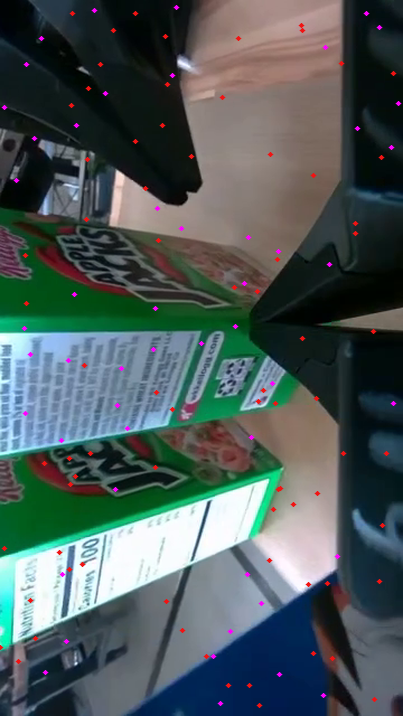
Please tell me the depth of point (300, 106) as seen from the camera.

It's about 144 mm away.

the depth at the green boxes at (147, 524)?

Depth: 122 mm.

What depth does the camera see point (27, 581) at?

Point (27, 581) sits about 102 mm away.

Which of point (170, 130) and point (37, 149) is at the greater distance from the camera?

Point (37, 149) is further away.

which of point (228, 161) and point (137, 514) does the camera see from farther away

Point (228, 161) is the more distant one.

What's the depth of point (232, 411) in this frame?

It's roughly 127 mm from the lens.

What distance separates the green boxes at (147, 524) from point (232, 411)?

Roughly 48 mm in a straight line.

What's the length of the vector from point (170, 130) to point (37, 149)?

I'd say 101 mm.

